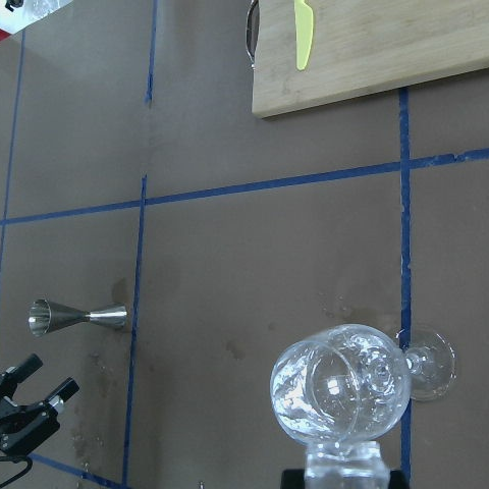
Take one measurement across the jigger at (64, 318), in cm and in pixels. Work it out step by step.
Physical span ≈ 12.4 cm
Opposite edges: (29, 318), (125, 318)
Apparent span = 125 - 29 = 96 px
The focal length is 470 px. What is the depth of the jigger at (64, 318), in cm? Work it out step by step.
Distance = focal length · physical span / apparent span = 470 · 12.4 / 96 = 60.7 cm
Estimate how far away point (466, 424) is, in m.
0.417
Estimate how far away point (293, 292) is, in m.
0.531
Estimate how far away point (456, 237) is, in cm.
44.1
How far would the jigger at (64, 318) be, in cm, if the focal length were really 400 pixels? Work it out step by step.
Distance = focal length · physical span / apparent span = 400 · 12.4 / 96 = 51.7 cm
